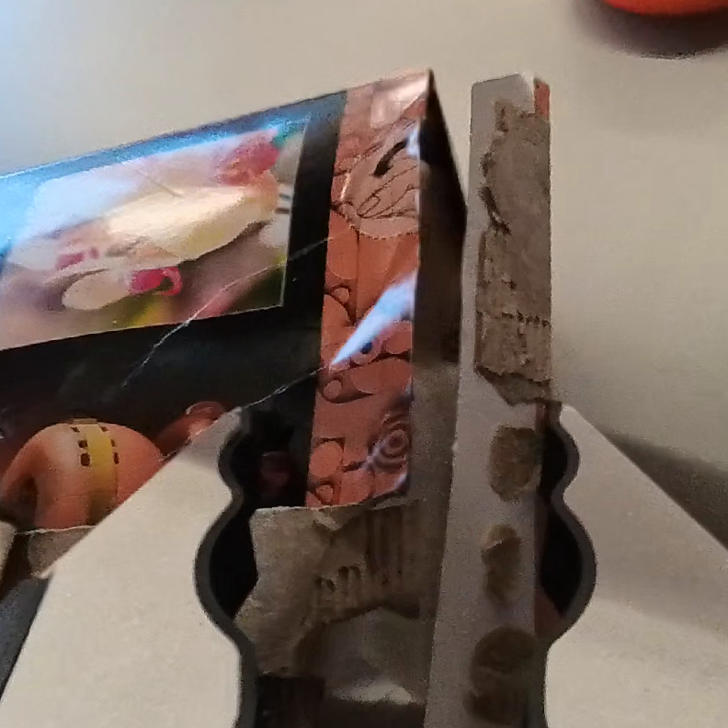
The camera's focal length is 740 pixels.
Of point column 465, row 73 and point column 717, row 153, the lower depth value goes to point column 717, row 153.
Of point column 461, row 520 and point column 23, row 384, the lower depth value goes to point column 461, row 520.
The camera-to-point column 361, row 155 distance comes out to 17.8 centimeters.
